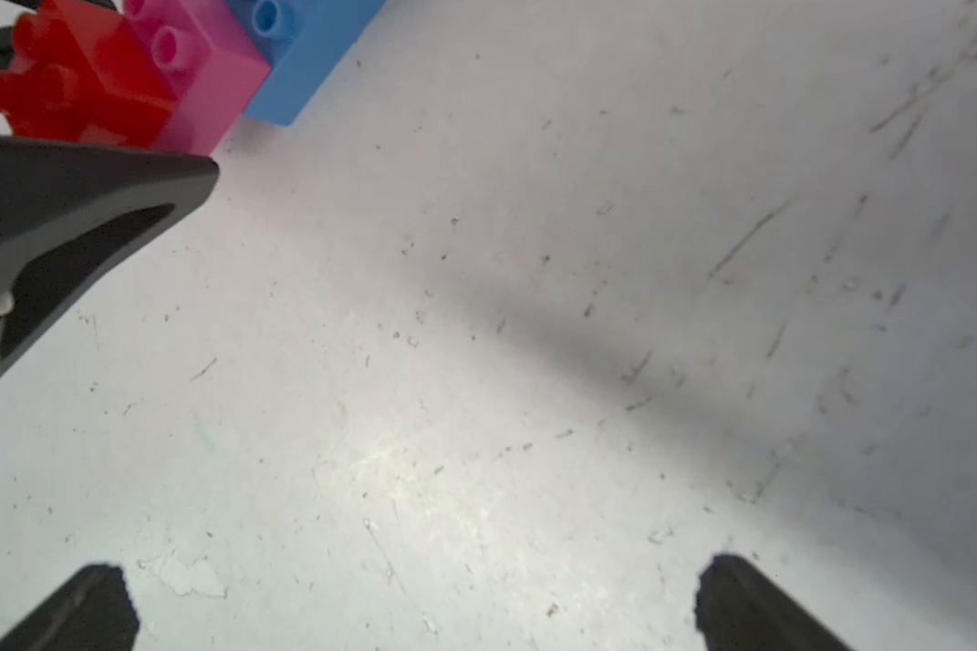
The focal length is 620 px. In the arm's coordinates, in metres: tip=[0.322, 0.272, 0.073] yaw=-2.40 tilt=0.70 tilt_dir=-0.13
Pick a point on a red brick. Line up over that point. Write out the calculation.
Red brick: at (70, 77)
Where the gripper would land: (524, 487)
Error right in the picture ≈ -0.085 m
Error up in the picture ≈ 0.086 m
Picture right, in the arm's axes = (cos(yaw), sin(yaw)) = (cos(-2.40), sin(-2.40)) = (-0.737, -0.675)
Picture up, in the arm's axes = (-sin(yaw), cos(yaw)) = (0.675, -0.737)
Move = error right × picture right + error up × picture up = -0.085 × (-0.737, -0.675) + 0.086 × (0.675, -0.737) = (0.121, -0.006) m
Goal = tip + move = (0.322, 0.272) + (0.121, -0.006) = (0.443, 0.266) m
Distance to move = √(0.121² + (-0.006)²) = 0.121 m
Already lined up (within 0.02 m)? 0.121 ≥ 0.02, so no
